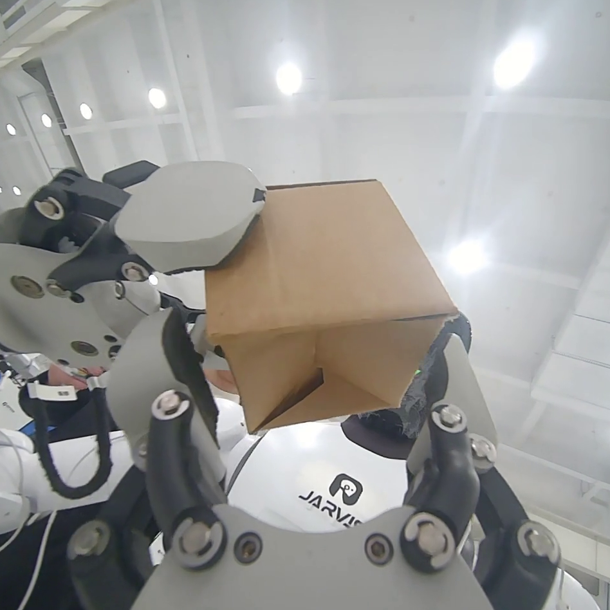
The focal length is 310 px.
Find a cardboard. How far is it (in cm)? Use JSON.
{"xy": [327, 308], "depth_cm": 9.6}
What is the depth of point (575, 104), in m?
2.77
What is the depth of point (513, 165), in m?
3.36
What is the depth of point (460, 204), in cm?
388.9
